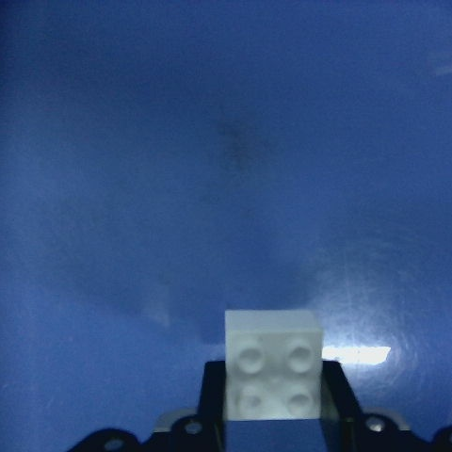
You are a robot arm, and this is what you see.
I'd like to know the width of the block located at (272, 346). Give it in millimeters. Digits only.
32

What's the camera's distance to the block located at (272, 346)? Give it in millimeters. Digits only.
144

